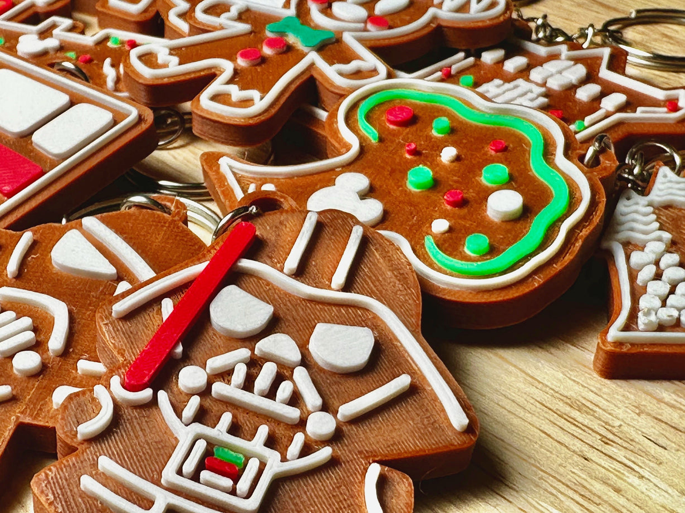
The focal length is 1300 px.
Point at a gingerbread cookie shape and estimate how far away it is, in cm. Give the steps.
Pixel: (449, 192)
Edge pixels: (205, 153), (594, 240)
Apparent span = √((594 − 205)² + (240 − 153)²) = 399 px
True span ≈ 6.2 cm
Distance = focal length × true span ÷ apparent span = 1300 × 6.2 ÷ 399 = 20.2 cm
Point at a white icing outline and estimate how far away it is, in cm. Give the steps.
Pixel: (395, 236)
Edge pixels: (221, 158), (588, 203)
Apparent span = √((588 − 221)² + (203 − 158)²) = 370 px
True span ≈ 5.8 cm
Distance = focal length × true span ÷ apparent span = 1300 × 5.8 ÷ 370 = 20.4 cm
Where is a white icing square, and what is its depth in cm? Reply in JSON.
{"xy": [20, 103], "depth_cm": 21.9}
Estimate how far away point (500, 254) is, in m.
0.193
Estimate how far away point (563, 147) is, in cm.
20.7
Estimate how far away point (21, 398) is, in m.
0.178
